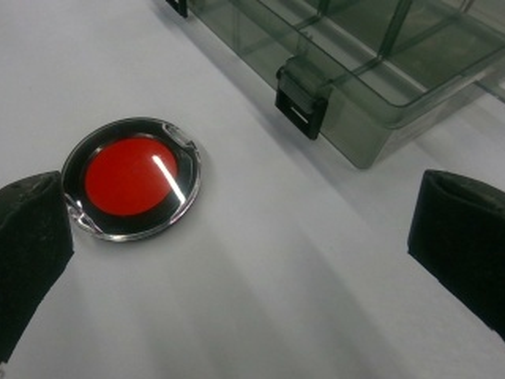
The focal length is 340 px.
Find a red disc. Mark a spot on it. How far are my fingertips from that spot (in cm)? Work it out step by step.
Where the fingertips would meet: at (241, 209), depth ≈ 11.2 cm
Red disc: at (131, 169), depth ≈ 15.1 cm
Forward = object depth - fingertip depth = 15.1 - 11.2 = 3.9 cm
Right of the fingertips ≈ -4.5 cm
Down from the fingertips ≈ -1.5 cm
Distance = √(forward² + right² + down²) = √(3.9² + (-4.5)² + (-1.5)²) = 6.1 cm
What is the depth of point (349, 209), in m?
0.142
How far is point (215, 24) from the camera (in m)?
0.196
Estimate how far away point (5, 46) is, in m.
0.212
